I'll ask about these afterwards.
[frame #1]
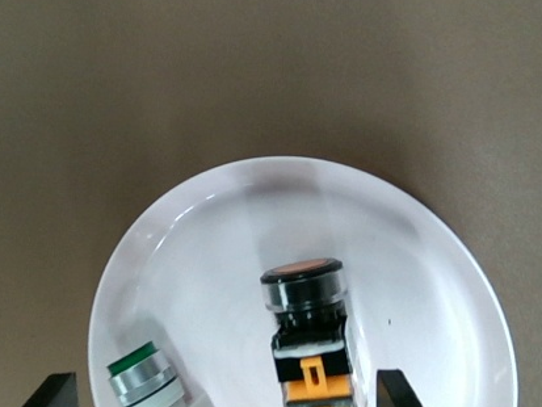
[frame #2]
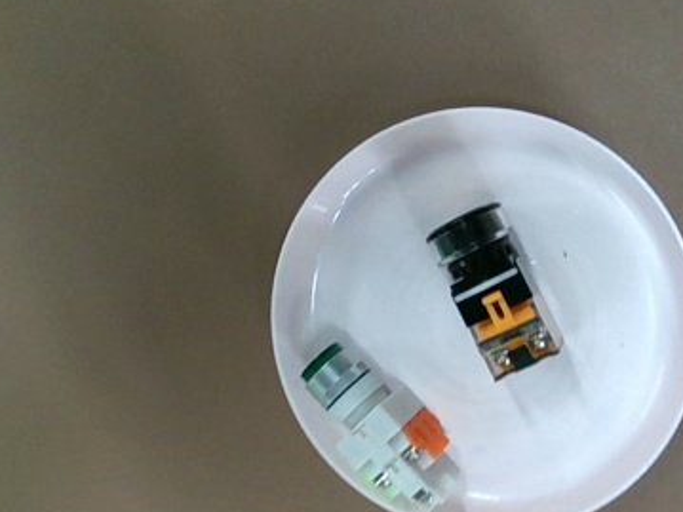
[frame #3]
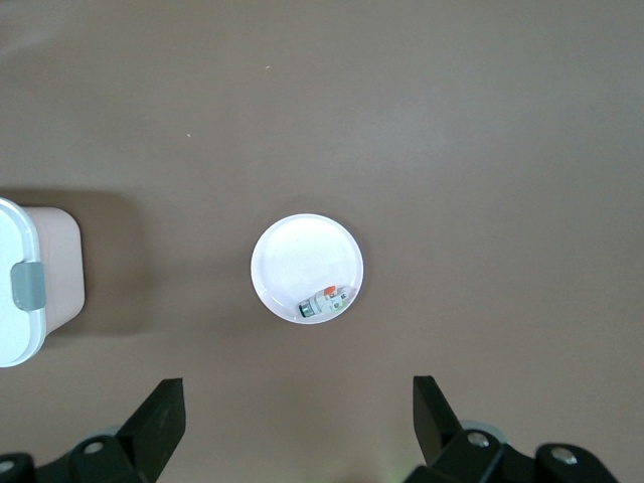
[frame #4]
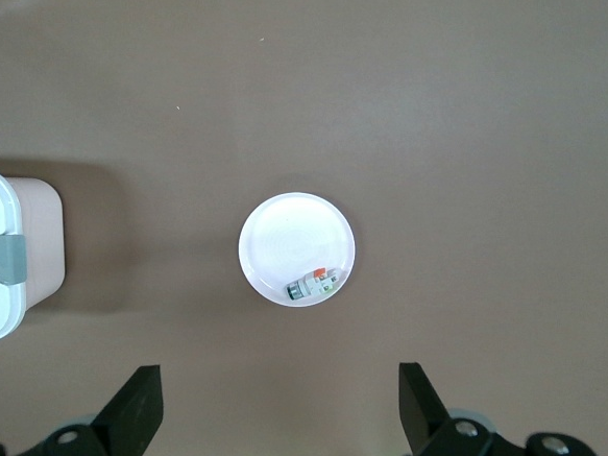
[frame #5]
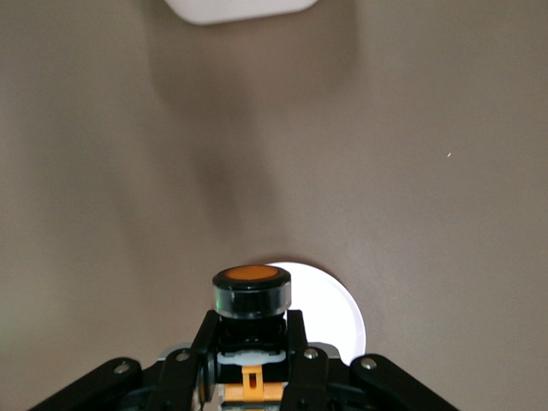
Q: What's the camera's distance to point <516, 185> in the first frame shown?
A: 210 millimeters
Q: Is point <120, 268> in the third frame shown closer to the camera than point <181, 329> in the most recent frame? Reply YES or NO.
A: NO
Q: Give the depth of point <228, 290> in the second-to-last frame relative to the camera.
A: 675 millimeters
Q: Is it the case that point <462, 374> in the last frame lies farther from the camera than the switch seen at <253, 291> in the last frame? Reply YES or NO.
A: YES
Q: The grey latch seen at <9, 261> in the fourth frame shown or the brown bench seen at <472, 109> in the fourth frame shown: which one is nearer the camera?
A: the grey latch
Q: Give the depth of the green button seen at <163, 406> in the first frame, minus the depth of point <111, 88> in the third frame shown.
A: -407 millimeters
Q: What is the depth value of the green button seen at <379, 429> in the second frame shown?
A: 308 millimeters
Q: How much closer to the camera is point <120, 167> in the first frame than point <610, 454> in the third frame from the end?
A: 435 millimeters
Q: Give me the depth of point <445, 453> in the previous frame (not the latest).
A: 95 millimeters
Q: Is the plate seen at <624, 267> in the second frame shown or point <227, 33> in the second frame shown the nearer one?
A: the plate seen at <624, 267> in the second frame shown
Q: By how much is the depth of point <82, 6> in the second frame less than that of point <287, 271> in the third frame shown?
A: 271 millimeters
